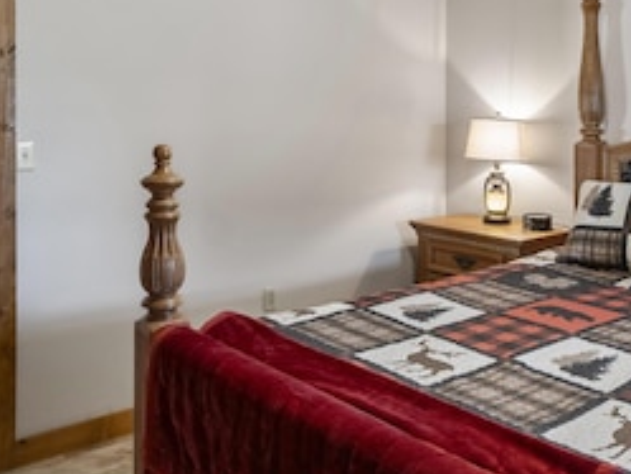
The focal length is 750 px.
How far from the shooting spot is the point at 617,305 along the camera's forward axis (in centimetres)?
246

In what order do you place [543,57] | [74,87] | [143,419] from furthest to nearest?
[543,57] → [74,87] → [143,419]

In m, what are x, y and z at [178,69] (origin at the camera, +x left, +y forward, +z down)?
(0.60, 3.29, -0.75)

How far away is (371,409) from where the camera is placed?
1662mm

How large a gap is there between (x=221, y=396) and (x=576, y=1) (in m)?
2.71

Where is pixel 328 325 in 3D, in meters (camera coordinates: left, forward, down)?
(-0.05, 2.33, 0.25)

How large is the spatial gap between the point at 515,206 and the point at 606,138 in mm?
709

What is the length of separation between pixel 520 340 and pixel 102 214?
1.84 metres

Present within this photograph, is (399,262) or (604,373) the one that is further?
(399,262)

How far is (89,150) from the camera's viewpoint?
10.3ft

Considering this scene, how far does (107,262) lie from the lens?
326 cm

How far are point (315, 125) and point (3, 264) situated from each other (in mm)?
1553

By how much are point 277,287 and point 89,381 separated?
947 millimetres

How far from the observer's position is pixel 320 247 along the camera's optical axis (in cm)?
391

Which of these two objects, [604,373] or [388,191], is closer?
[604,373]

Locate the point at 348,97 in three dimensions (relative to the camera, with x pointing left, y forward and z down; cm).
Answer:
(-18, 386, -74)

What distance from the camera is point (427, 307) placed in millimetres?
2485

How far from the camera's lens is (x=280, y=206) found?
3.72 metres

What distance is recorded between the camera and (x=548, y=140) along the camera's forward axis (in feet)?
12.4

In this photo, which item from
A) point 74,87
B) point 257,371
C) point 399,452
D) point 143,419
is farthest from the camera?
point 74,87

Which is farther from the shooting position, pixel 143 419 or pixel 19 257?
pixel 19 257

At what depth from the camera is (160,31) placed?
10.5ft

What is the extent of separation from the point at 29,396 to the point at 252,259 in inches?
42.8
